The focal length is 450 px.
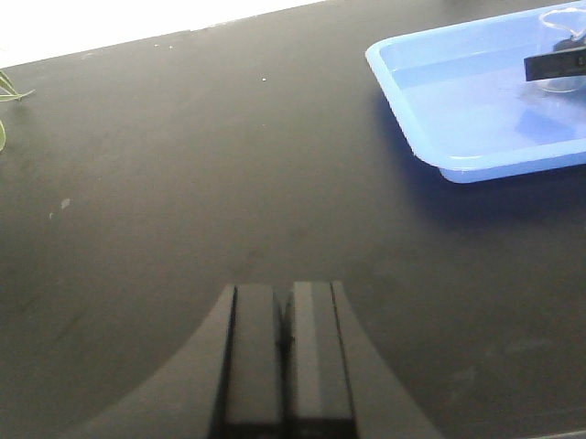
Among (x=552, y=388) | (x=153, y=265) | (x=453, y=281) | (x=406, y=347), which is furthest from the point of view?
(x=153, y=265)

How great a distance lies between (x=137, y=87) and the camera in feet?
2.04

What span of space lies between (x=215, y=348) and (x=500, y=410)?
175 millimetres

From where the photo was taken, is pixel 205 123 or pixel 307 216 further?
pixel 205 123

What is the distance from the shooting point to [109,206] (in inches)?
15.72

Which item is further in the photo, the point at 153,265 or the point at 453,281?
the point at 153,265

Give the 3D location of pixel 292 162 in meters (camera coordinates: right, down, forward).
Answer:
(0.008, -0.033, 0.396)

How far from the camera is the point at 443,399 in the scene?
212 millimetres

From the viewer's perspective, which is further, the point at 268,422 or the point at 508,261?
the point at 508,261

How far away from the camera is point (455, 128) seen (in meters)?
0.38

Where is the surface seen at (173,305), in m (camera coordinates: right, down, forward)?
(-0.071, 0.069, 0.292)

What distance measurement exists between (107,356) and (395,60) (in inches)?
15.55

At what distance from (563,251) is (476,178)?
2.90 inches

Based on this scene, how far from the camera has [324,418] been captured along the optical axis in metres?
0.07

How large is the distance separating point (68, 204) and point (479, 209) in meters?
0.35

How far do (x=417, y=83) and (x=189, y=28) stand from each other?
0.48 meters

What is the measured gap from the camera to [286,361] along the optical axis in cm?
8.6

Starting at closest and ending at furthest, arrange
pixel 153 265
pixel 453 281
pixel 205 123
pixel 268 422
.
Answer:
pixel 268 422 → pixel 453 281 → pixel 153 265 → pixel 205 123

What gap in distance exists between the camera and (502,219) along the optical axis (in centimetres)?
29.1

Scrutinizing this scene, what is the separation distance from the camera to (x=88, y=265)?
34.0cm

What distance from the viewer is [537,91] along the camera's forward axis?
402 mm

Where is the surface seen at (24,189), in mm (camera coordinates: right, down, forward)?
(-259, -10, 453)
